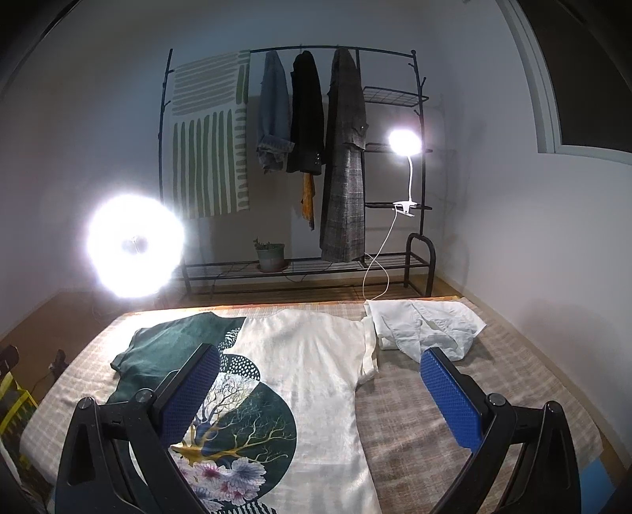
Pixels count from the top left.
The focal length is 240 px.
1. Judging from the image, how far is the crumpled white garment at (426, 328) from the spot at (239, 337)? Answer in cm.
Just about 42.7 centimeters.
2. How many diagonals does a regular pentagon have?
A regular pentagon has five diagonals.
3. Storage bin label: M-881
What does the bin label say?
M-881
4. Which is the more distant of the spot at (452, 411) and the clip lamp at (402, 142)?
The clip lamp at (402, 142) is the farther one.
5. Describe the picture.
Two black gripper jaws with blue pads reach over a checked cloth with a printed shirt and a crumpled white cloth on it, with a clothes rack and bright lights behind.
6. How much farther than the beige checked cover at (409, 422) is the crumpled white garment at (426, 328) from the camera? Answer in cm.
by 20.3 centimeters
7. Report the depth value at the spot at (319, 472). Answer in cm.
Looks like 23.4 centimeters.
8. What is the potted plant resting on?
The potted plant is on the bottom shelf of the black metal clothes rack.
